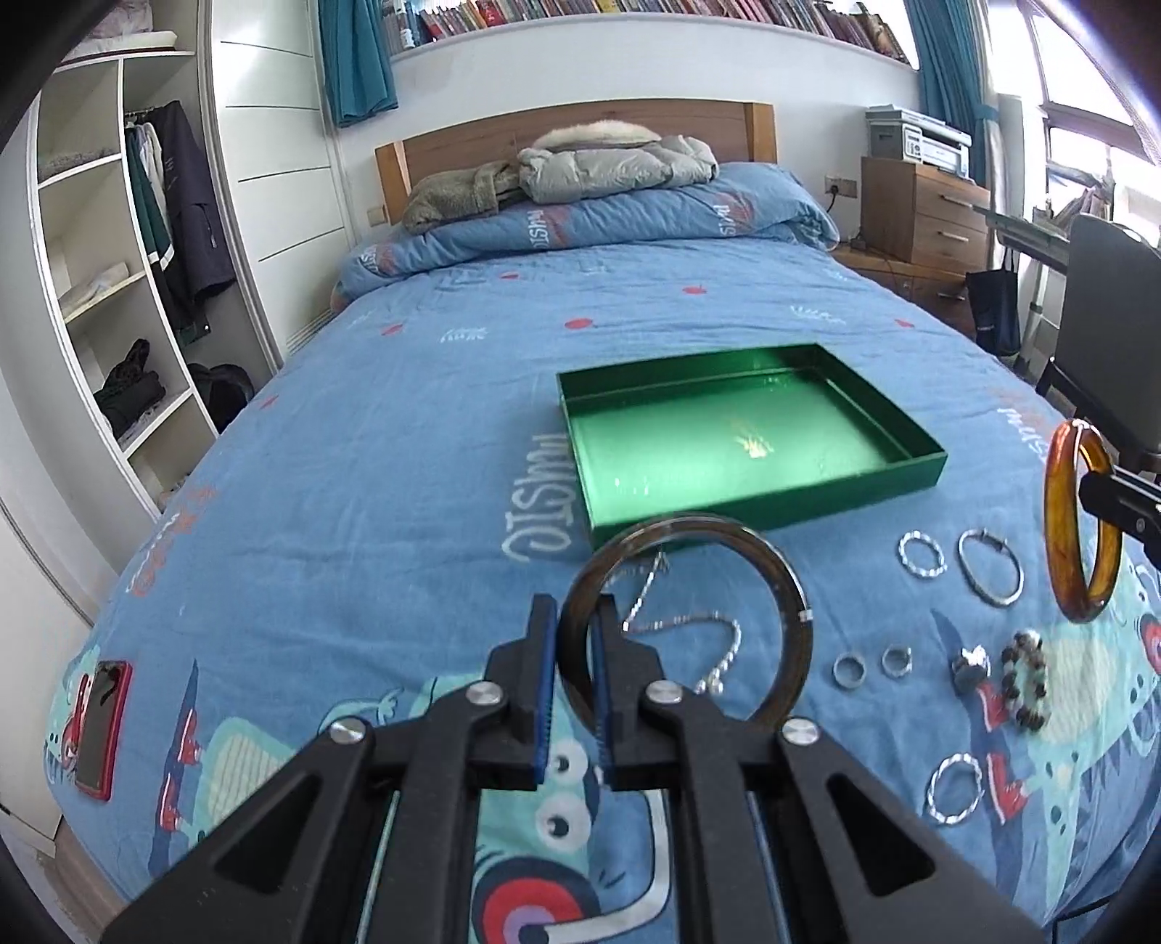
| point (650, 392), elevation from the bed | 0.0 centimeters |
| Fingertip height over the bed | 11.4 centimeters |
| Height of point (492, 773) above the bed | 14.6 centimeters |
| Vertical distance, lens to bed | 22.5 centimeters |
